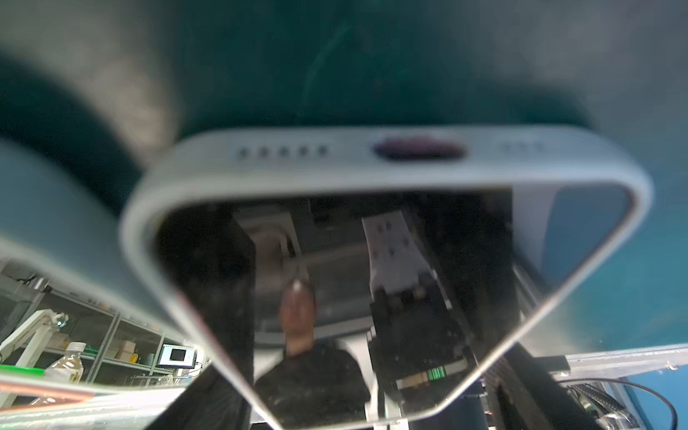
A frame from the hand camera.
Query: Need depth of pixel (317,390) from the camera. Roughly is fine.
Result: ~9 centimeters
Query: Need depth of pixel (233,373) from the camera. Roughly is fine.
Result: ~8 centimeters
Query: Need depth of pixel (449,394) from the camera. Roughly is fine.
Result: ~9 centimeters
